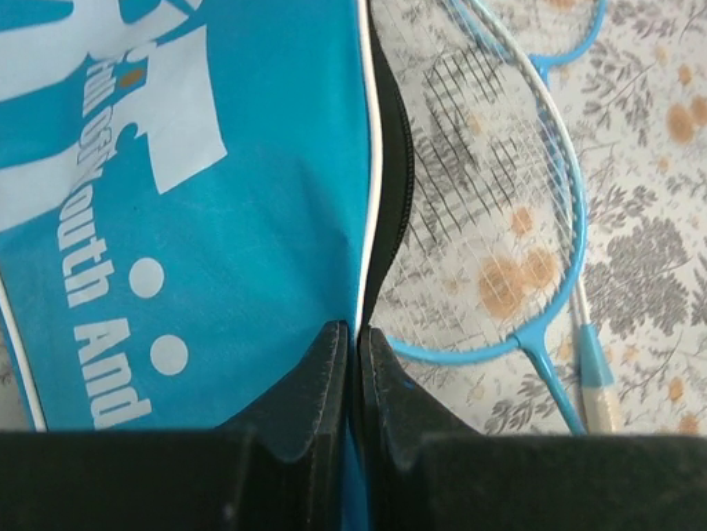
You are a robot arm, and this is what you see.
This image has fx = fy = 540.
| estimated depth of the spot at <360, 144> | 14.9 cm. |
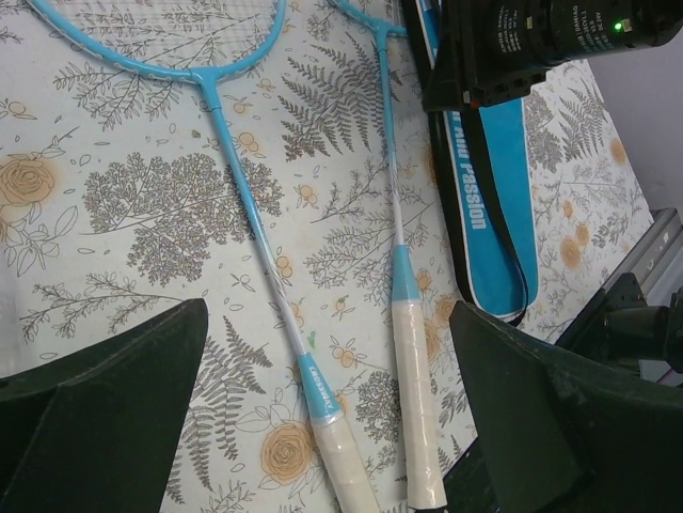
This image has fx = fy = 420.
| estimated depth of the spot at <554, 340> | 46.3 cm. |
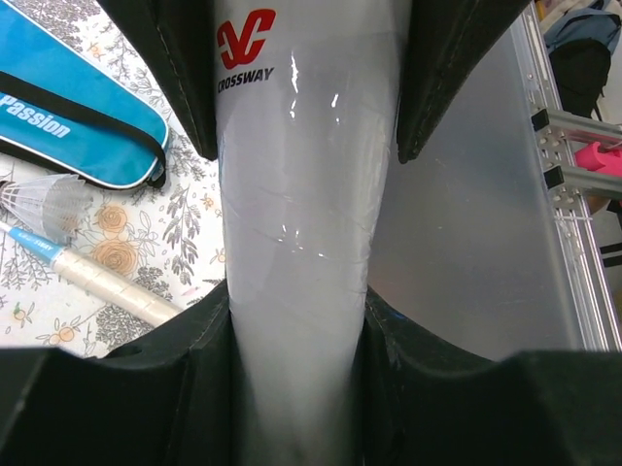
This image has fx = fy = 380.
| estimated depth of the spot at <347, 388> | 9.7 cm. |
